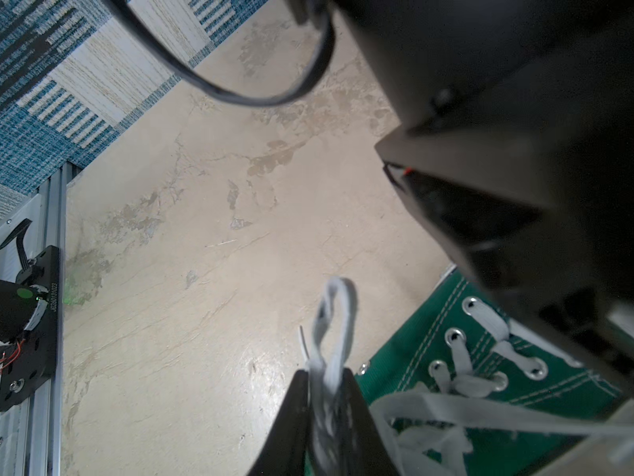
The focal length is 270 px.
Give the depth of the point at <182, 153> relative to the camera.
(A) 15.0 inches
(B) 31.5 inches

A

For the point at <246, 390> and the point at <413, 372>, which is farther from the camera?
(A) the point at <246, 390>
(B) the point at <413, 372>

A

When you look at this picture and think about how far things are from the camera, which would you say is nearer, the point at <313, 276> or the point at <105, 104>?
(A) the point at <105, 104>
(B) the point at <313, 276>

B

